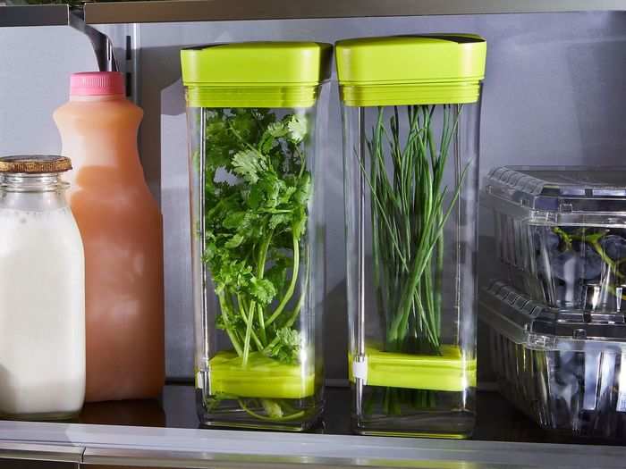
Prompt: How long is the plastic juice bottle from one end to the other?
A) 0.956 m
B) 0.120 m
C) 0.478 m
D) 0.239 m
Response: D) 0.239 m

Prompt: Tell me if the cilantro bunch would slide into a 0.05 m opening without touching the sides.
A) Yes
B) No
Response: B) No

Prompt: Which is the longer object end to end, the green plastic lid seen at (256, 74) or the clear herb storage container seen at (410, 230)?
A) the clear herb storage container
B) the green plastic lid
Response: A) the clear herb storage container

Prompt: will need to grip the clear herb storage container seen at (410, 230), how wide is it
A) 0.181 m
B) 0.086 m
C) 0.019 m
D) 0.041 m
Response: B) 0.086 m

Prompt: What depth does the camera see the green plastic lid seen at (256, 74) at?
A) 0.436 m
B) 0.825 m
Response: B) 0.825 m

